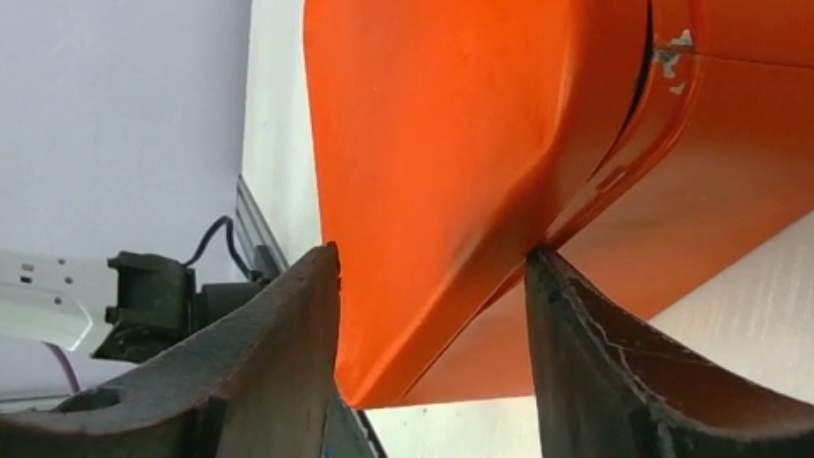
Would you need to slide right to line up with the orange box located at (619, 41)?
yes
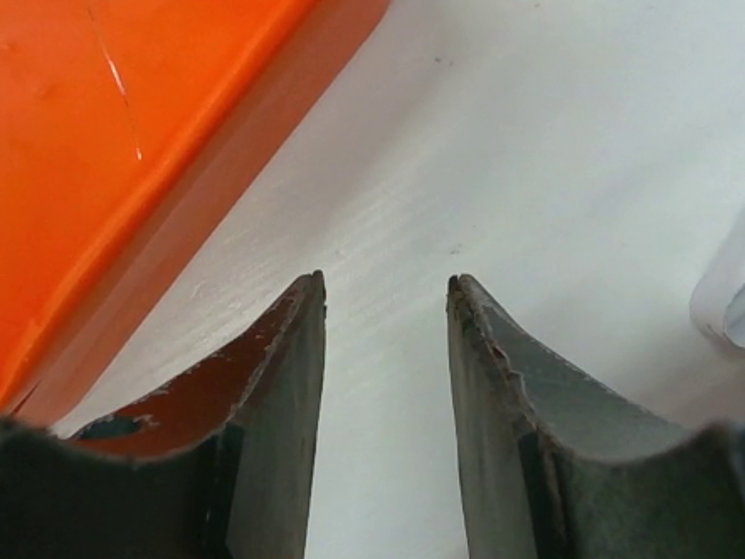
Would you need to slide right to line up with the orange box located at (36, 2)?
no
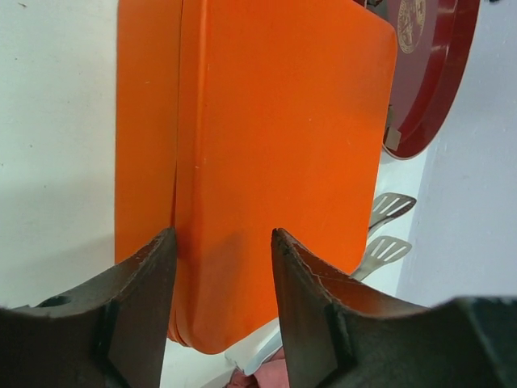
Would you need to slide right to line up with the red plate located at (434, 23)?
yes
